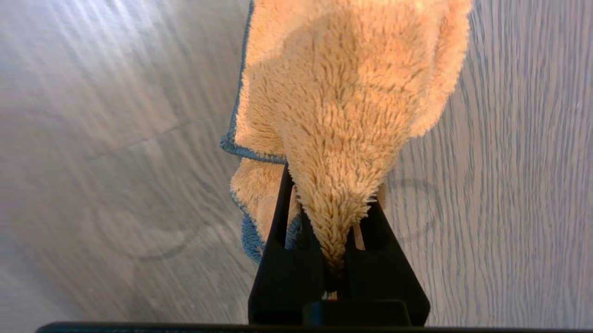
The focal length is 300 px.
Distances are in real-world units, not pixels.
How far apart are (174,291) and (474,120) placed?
1.040 ft

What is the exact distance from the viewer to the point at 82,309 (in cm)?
30.7

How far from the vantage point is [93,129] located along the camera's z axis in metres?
0.23

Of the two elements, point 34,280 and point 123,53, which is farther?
point 34,280

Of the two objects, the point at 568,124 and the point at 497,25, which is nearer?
the point at 497,25

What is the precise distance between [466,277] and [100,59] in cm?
37.5

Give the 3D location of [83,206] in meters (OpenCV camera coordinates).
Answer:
(-0.185, 0.035, 0.256)

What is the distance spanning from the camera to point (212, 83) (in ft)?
0.71

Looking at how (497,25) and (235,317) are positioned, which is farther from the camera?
(235,317)

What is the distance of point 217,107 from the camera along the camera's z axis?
0.22 metres

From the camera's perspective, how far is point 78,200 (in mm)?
254

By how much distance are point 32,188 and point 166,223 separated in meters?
0.11

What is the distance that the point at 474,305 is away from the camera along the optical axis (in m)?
0.31

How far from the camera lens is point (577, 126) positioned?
23.6 centimetres

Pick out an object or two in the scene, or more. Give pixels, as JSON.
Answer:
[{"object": "orange-yellow cloth", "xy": [342, 116]}]

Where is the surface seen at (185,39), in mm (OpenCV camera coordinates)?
(-76, -89, 205)

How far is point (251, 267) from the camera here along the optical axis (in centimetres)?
28.3

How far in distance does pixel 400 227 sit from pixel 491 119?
118mm
